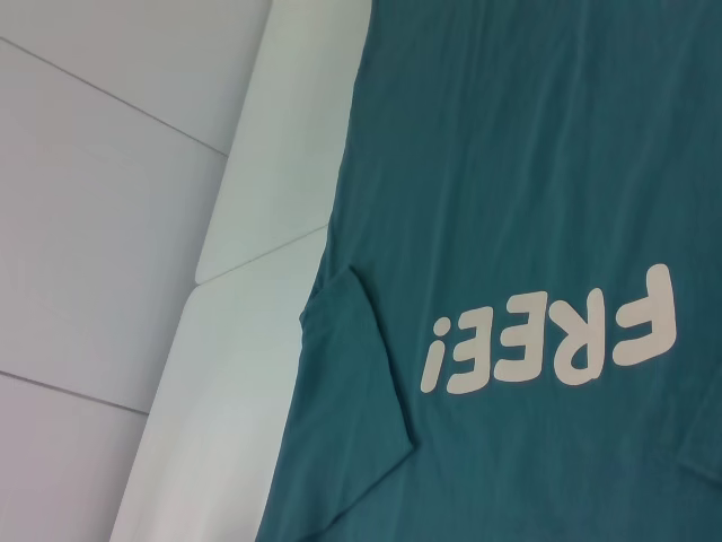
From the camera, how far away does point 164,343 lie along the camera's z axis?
915 mm

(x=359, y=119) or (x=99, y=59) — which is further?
(x=99, y=59)

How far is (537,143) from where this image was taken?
44.5 cm

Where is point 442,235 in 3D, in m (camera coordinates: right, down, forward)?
(0.054, -0.028, 0.491)

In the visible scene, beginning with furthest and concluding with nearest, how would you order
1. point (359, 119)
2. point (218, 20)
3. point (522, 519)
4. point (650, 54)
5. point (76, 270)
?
1. point (218, 20)
2. point (76, 270)
3. point (359, 119)
4. point (650, 54)
5. point (522, 519)

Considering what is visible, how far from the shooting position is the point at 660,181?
355 mm

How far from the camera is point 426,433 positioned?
0.431 meters

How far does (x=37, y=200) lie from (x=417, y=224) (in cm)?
54.3

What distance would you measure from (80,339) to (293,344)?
1.218 feet

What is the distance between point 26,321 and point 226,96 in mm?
420

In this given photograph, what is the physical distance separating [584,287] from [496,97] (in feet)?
0.618

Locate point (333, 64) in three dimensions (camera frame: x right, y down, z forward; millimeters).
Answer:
(-39, -238, 784)

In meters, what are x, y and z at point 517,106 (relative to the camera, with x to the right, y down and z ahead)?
(0.104, -0.116, 0.477)

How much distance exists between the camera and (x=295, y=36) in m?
0.937

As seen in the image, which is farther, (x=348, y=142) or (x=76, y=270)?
(x=76, y=270)

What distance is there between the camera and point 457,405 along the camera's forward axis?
1.368ft

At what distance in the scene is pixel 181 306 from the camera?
933 millimetres

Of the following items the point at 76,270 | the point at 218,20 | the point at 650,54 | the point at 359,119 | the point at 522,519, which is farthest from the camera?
the point at 218,20

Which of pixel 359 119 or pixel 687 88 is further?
pixel 359 119

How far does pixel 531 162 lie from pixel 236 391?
0.387 m

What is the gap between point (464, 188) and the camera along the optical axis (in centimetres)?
49.2

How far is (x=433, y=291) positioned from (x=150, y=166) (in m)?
0.588

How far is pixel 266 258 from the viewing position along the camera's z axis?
744 mm
